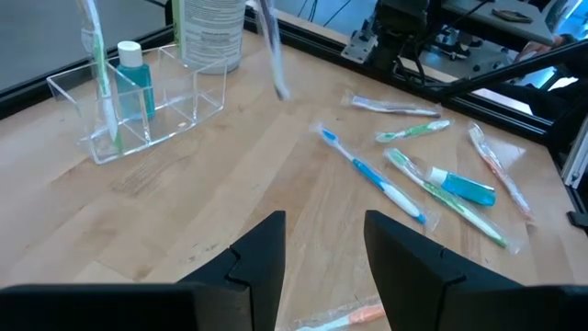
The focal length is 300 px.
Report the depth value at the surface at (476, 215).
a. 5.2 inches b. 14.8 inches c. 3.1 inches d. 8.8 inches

b. 14.8 inches

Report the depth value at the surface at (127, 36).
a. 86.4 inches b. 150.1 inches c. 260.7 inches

a. 86.4 inches

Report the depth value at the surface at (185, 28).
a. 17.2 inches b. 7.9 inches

a. 17.2 inches

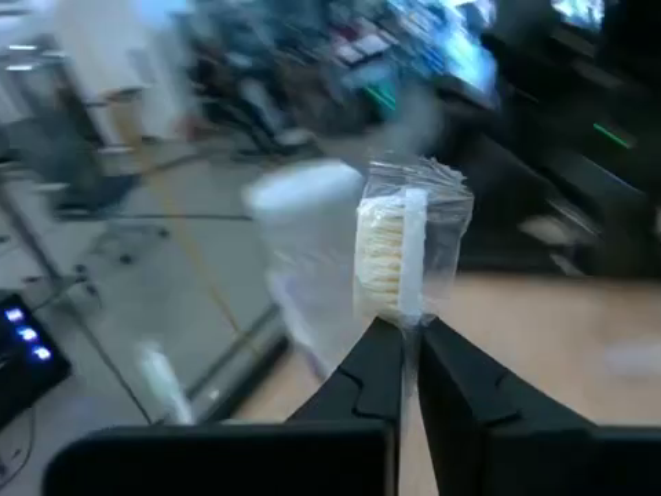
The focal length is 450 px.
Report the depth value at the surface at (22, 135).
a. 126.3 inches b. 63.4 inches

a. 126.3 inches

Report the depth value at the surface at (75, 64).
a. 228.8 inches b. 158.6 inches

b. 158.6 inches

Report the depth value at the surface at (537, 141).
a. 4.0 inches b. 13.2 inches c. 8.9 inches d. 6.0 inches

c. 8.9 inches

